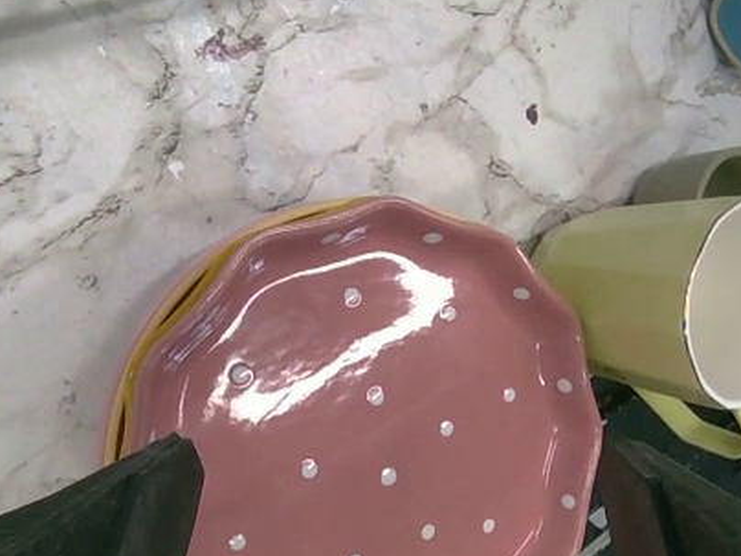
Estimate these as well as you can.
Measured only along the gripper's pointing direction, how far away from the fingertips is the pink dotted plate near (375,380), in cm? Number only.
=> 8.6
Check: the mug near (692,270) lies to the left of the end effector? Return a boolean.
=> false
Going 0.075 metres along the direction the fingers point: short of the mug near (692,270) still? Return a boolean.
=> true
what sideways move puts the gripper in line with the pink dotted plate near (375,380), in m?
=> left: 0.014
